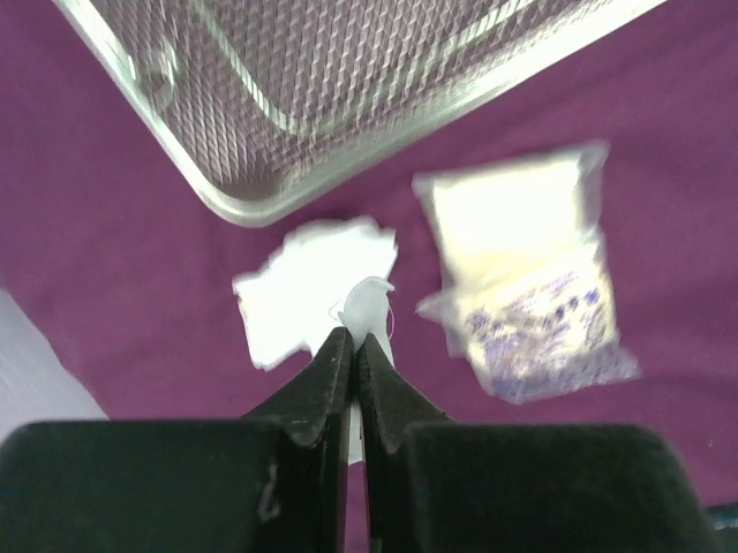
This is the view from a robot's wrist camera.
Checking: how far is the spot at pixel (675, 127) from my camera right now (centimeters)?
21.8 centimeters
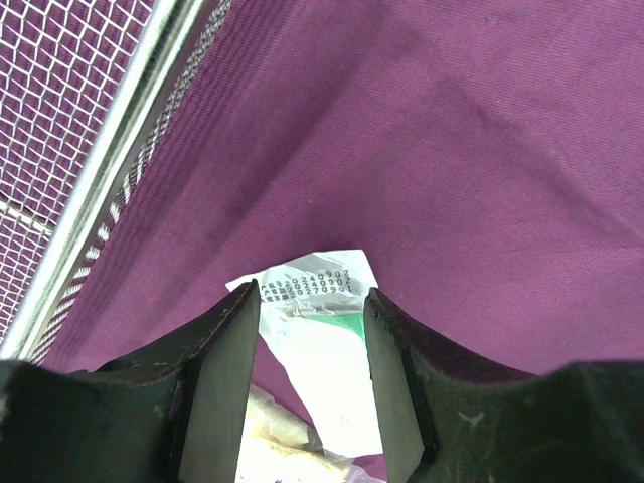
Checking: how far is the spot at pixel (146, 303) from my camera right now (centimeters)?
17.7 centimeters
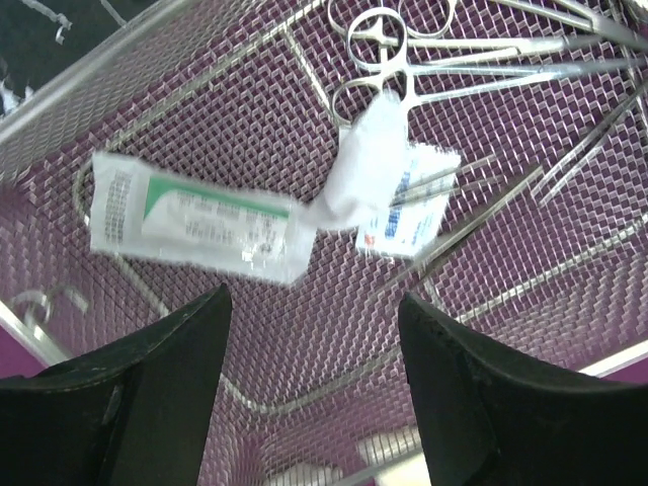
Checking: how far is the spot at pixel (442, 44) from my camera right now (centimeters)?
20.2 centimeters
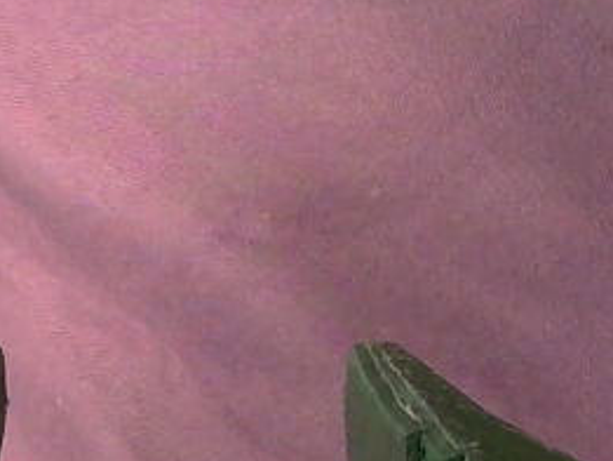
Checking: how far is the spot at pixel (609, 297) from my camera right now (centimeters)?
18.9 centimeters
